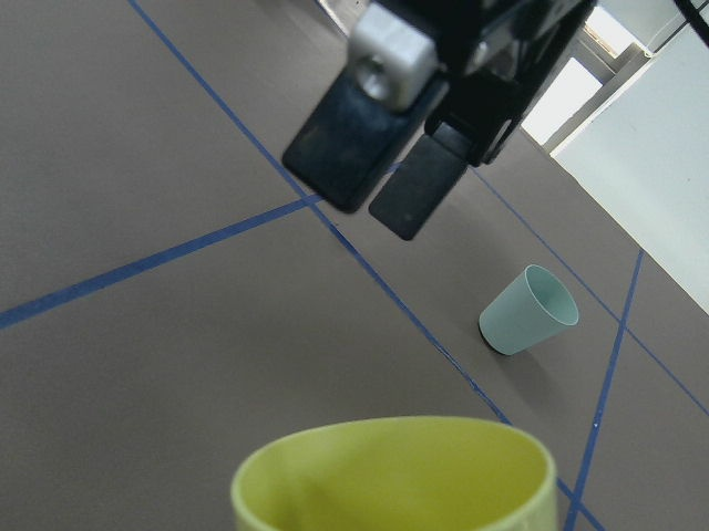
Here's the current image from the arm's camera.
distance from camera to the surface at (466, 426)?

167mm

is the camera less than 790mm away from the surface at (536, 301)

Yes

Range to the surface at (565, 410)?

577mm

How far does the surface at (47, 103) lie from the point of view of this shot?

423mm

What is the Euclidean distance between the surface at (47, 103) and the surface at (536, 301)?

479mm

